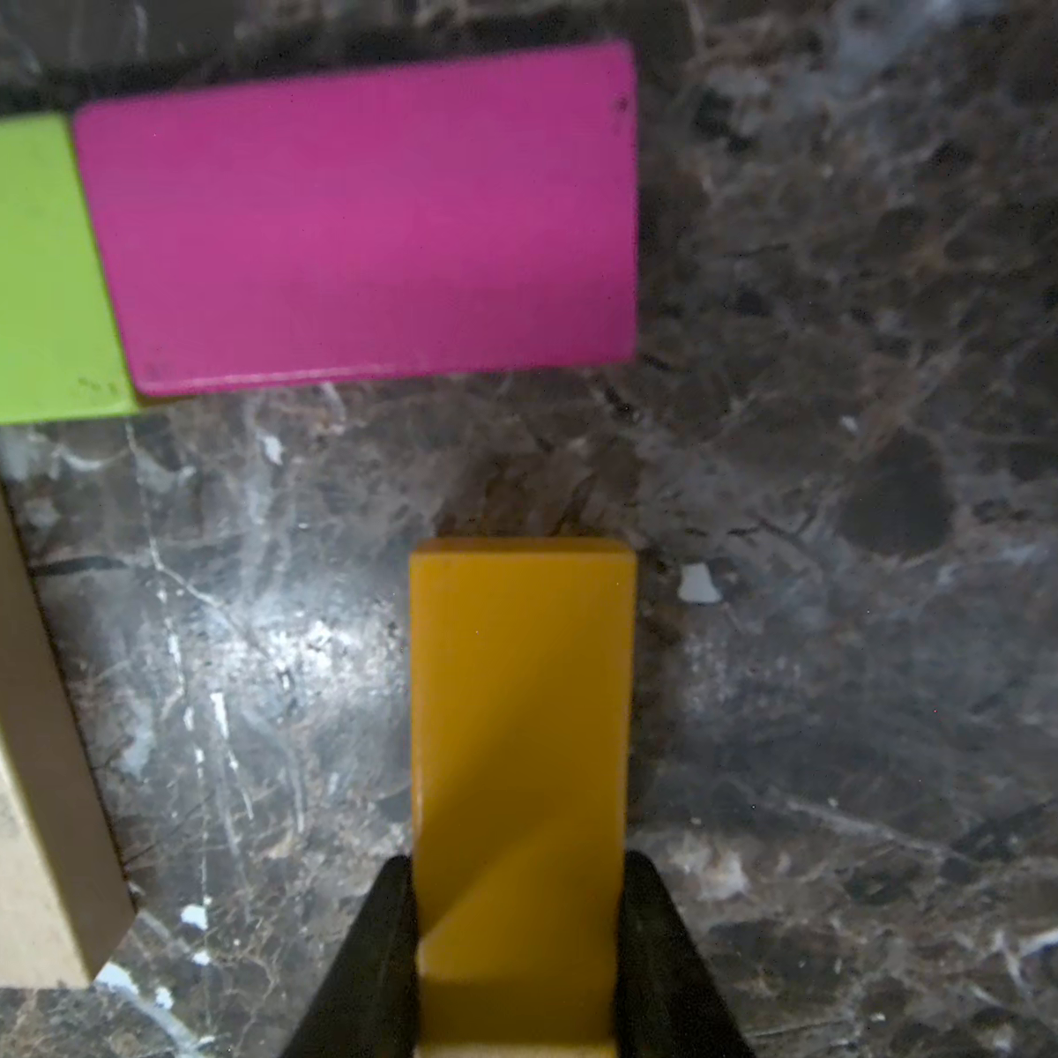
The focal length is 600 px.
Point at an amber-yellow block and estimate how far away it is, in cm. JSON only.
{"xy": [518, 607], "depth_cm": 7.2}
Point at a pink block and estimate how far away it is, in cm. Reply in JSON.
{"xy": [383, 222], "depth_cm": 6.7}
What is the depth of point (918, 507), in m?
0.09
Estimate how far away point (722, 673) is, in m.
0.10
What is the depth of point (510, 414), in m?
0.09
